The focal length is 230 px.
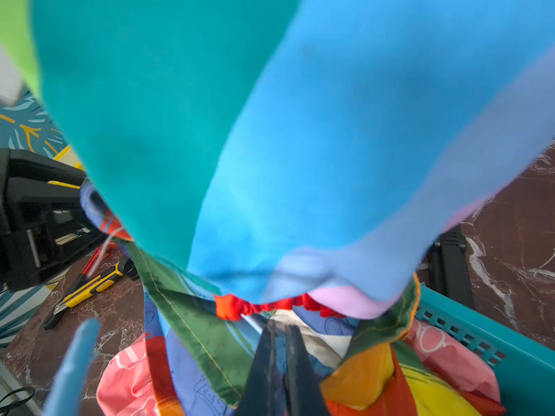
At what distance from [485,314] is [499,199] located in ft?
0.555

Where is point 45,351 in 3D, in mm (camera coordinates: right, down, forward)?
(-456, 263, 466)

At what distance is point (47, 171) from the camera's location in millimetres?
167

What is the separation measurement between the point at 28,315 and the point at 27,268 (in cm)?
66.1

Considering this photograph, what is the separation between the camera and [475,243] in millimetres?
325

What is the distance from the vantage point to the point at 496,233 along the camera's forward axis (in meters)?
0.324

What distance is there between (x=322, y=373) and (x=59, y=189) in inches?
7.30

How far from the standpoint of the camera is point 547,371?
0.170 meters

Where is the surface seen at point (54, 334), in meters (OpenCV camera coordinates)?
(-0.454, 0.240, 0.484)

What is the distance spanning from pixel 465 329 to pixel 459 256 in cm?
11.3

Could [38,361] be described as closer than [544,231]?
No

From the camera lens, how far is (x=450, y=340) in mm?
205

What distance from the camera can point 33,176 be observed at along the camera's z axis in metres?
0.164

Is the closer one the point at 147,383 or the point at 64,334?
the point at 147,383

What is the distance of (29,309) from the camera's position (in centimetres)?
58.0

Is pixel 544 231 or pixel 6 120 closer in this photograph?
pixel 544 231

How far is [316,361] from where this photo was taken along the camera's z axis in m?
0.112
